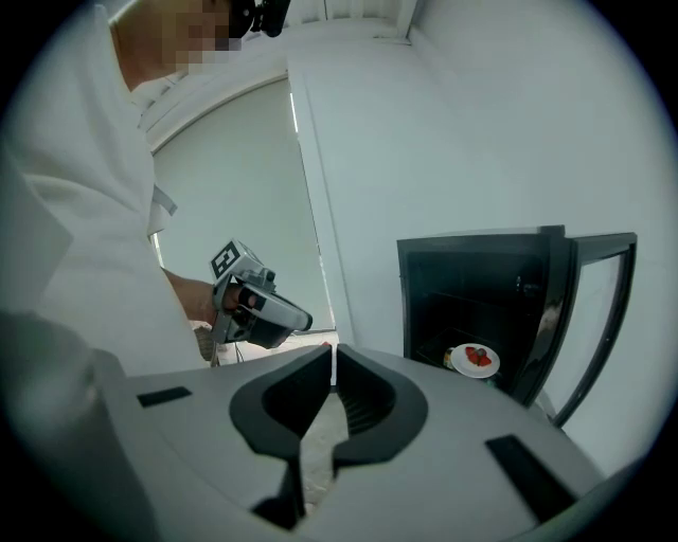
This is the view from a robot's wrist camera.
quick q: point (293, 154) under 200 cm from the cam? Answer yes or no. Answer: yes
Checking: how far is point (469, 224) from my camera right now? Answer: 76.7 cm
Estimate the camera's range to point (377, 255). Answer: 85.8 cm
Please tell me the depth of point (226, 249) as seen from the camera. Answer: 25.3 cm
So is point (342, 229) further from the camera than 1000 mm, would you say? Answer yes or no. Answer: no
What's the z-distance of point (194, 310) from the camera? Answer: 22.8 cm
